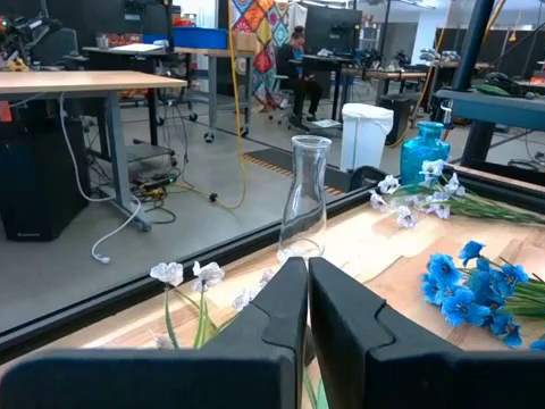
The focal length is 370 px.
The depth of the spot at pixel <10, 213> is 1.97 m.
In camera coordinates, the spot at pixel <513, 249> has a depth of 0.50 m.
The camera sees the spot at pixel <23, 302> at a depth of 1.58 m.
